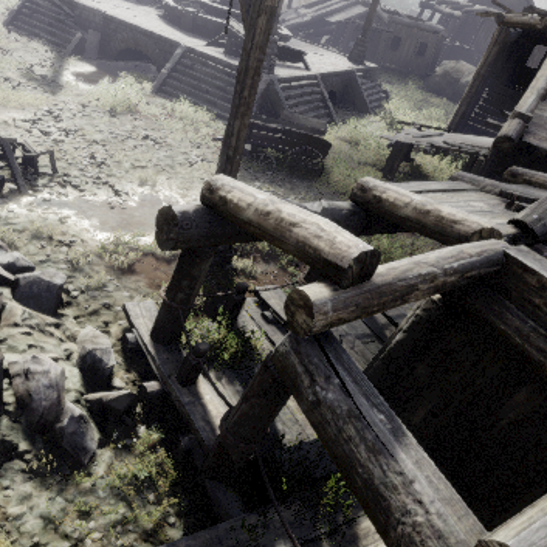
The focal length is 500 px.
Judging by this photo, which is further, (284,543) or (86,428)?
(86,428)

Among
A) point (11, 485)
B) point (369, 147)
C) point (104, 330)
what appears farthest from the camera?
point (369, 147)

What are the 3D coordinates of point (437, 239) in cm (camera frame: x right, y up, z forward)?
(195, 40, 606)

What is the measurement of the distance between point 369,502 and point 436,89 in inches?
1443

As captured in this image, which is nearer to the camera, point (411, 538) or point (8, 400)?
point (411, 538)

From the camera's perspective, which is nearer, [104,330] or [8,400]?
[8,400]

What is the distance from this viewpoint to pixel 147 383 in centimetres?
641

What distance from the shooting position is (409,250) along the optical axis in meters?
12.7

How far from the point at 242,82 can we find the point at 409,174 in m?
11.2

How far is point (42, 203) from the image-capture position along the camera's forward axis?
994 centimetres

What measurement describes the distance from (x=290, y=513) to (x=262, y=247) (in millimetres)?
6235

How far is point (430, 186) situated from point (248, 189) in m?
3.43

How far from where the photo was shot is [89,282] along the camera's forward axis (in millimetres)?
8147

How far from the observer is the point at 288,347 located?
4193mm

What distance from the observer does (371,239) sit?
12.6 meters

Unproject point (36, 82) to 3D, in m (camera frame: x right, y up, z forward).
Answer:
(-7.64, 6.09, 15.92)

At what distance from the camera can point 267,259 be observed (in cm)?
1046

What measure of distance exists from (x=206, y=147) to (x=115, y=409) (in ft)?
34.6

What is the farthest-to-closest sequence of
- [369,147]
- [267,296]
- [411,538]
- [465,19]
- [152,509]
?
[465,19], [369,147], [267,296], [152,509], [411,538]

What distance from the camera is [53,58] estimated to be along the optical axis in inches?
733

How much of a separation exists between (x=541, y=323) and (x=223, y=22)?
2042 cm

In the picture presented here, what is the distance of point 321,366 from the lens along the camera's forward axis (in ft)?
13.0

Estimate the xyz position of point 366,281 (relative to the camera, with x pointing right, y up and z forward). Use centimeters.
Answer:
(77, -7, 418)
